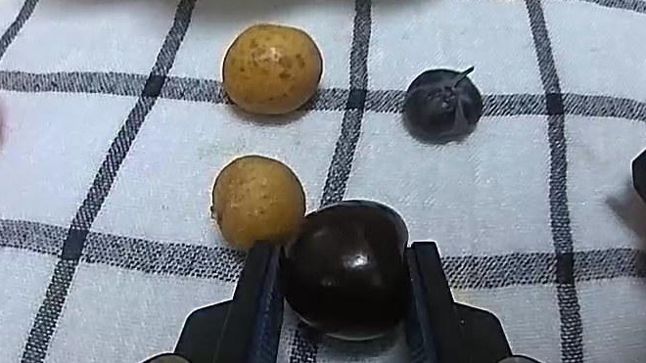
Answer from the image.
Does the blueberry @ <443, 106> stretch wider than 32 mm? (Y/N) N
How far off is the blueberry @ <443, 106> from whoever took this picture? 158 mm
